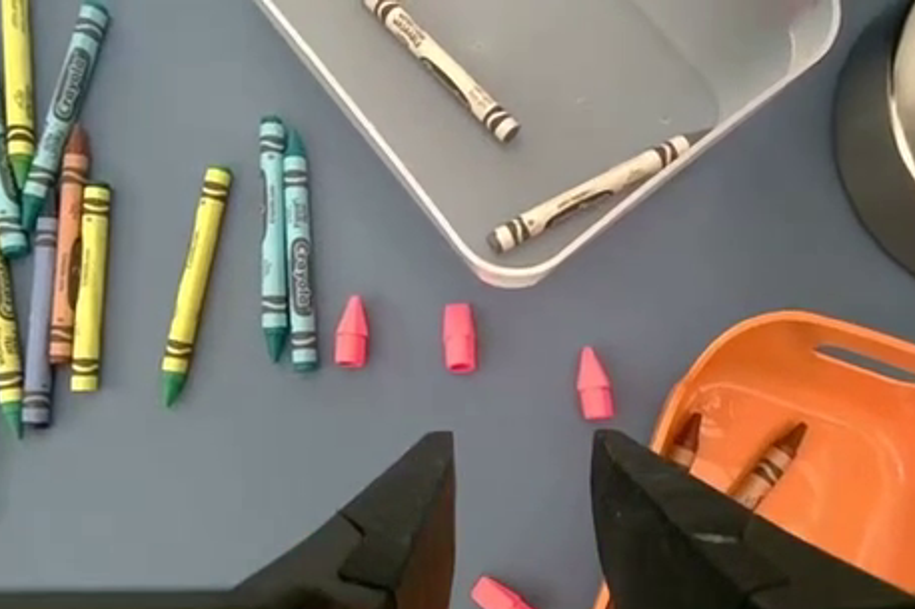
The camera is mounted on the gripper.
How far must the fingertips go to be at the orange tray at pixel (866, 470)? ~0.173 meters
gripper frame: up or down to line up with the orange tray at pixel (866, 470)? down
